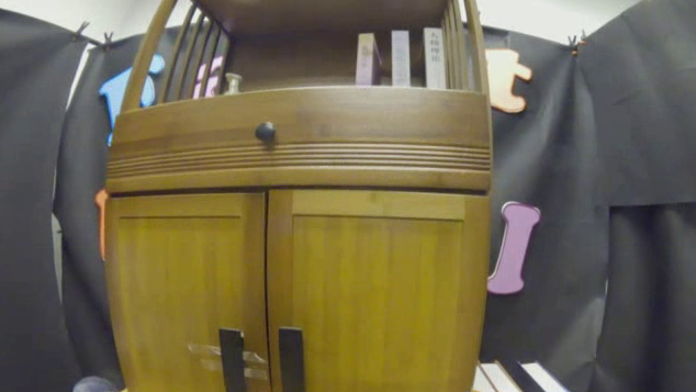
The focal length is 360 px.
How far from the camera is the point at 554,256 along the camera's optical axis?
962 mm

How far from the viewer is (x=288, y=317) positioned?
0.423m

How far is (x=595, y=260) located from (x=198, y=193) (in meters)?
1.155

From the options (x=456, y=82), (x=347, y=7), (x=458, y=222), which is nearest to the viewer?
(x=458, y=222)

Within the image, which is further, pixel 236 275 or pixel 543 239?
pixel 543 239

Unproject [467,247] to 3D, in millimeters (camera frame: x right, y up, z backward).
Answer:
(146, -68, -407)

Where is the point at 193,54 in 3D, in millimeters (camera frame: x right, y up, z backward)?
(-376, 415, -745)

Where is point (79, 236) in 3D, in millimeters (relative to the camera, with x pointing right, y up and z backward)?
(-903, -95, -919)

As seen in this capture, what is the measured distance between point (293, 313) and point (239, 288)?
8.2 cm

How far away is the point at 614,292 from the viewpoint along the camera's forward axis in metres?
0.854

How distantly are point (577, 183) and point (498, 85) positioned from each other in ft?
1.475

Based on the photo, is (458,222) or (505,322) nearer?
(458,222)

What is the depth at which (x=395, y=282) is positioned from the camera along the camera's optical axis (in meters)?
0.413

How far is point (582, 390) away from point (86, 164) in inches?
77.45

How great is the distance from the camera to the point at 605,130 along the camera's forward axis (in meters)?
0.937

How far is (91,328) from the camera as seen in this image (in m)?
0.883

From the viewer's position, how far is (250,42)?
0.928 m

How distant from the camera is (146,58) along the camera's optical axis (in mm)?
541

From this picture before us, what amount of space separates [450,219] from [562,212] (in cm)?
79.5

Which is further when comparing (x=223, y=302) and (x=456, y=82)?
(x=456, y=82)

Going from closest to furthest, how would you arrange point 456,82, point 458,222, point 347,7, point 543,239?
point 458,222
point 456,82
point 347,7
point 543,239

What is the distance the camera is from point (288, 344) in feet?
1.276

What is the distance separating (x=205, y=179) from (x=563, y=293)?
3.558 ft
